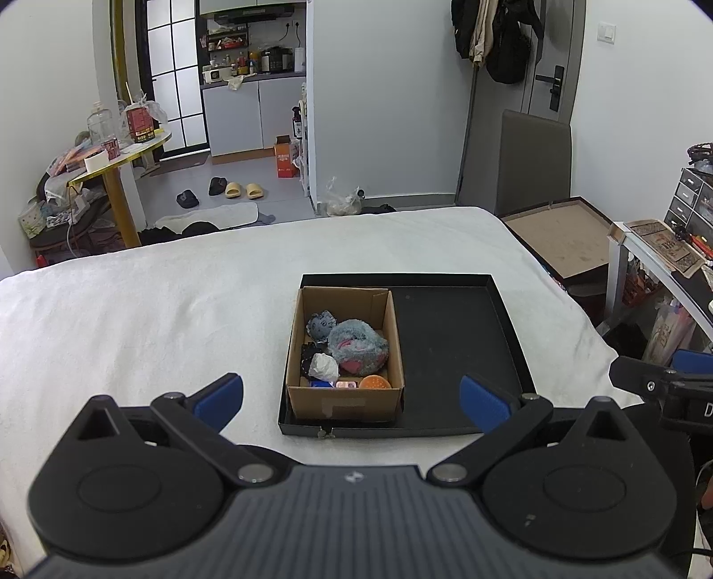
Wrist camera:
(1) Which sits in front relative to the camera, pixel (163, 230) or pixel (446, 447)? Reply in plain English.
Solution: Of pixel (163, 230) and pixel (446, 447), the one in front from the camera's view is pixel (446, 447).
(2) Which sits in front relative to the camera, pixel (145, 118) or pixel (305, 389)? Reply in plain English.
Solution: Of pixel (145, 118) and pixel (305, 389), the one in front from the camera's view is pixel (305, 389).
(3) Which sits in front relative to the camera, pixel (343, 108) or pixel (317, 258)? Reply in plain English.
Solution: Of pixel (343, 108) and pixel (317, 258), the one in front from the camera's view is pixel (317, 258).
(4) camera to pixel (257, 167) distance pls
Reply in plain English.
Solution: The photo places pixel (257, 167) at a depth of 2335 mm.
